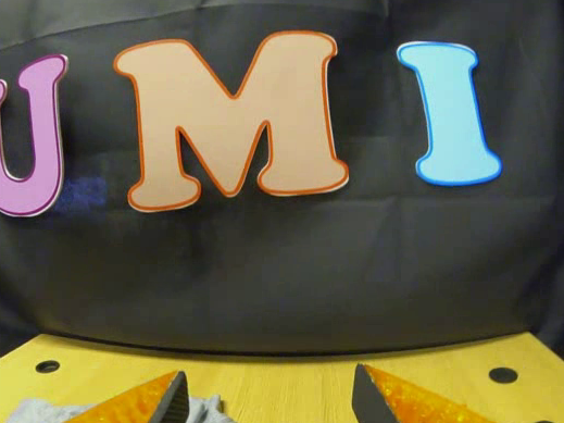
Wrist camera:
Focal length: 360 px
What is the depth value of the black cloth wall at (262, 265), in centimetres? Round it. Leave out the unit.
54

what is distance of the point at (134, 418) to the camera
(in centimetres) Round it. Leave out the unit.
9

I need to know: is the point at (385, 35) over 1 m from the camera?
No.

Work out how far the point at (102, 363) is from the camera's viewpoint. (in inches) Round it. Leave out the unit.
23

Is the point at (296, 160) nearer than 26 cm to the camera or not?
No.

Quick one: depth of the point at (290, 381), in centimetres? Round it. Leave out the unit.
53

